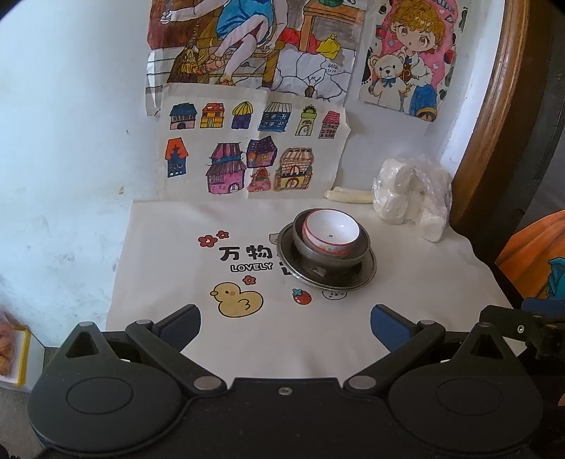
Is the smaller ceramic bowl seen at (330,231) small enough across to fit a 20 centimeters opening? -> yes
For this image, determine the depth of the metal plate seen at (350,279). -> roughly 38.3 centimeters
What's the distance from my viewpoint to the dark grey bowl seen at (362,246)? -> roughly 39.7 centimeters
